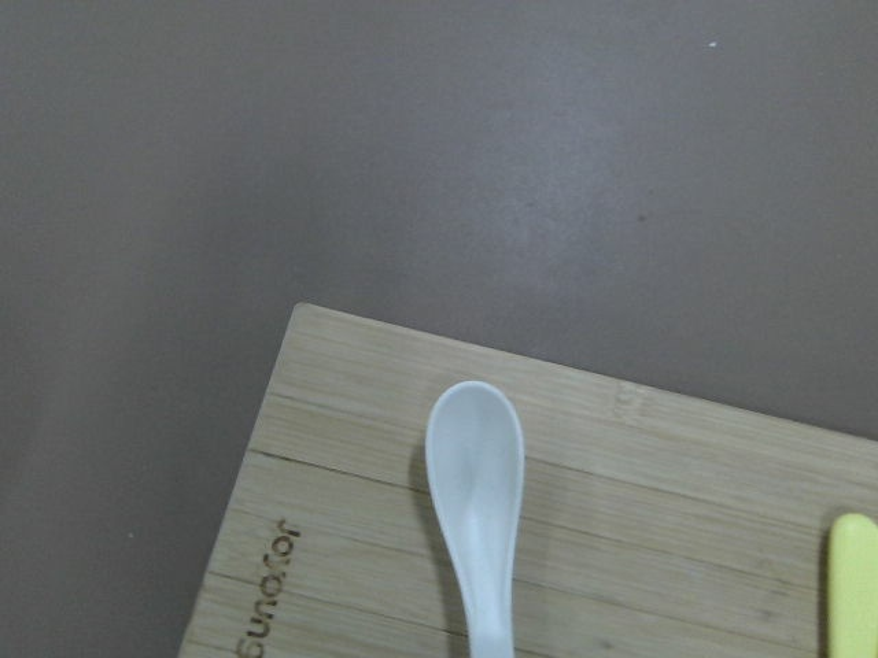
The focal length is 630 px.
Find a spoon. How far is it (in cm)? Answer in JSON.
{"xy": [473, 428], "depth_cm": 23.4}
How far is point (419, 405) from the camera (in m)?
0.25
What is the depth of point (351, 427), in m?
0.25
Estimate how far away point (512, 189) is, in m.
0.31
